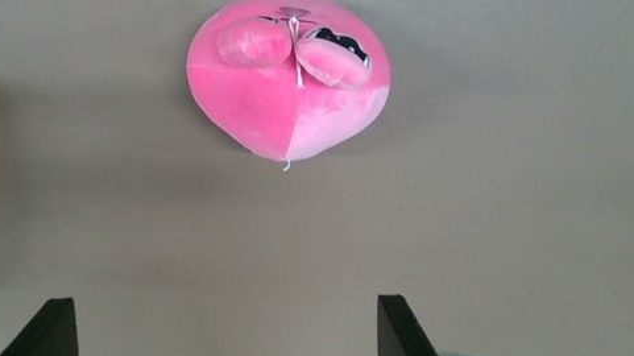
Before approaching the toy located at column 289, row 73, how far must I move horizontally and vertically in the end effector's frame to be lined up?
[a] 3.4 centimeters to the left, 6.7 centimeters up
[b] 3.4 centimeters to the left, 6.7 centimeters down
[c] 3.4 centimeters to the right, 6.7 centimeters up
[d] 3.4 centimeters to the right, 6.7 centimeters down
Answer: [c] 3.4 centimeters to the right, 6.7 centimeters up
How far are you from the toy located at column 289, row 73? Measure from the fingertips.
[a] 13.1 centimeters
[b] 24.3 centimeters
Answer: [b] 24.3 centimeters
